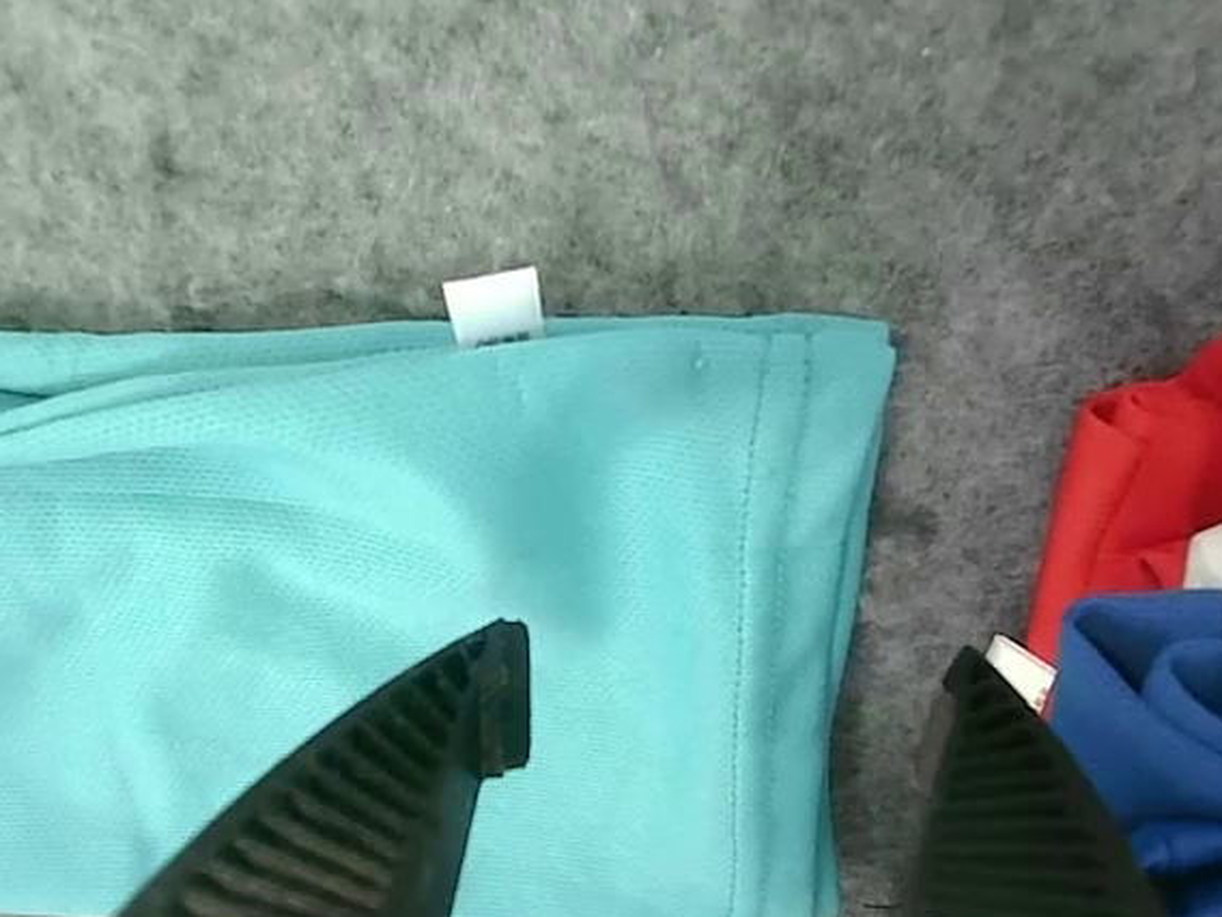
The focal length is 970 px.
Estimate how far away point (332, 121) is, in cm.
15.3
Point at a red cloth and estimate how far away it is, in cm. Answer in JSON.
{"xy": [1141, 485], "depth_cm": 15.9}
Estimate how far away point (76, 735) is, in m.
0.209
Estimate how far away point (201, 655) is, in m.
0.198
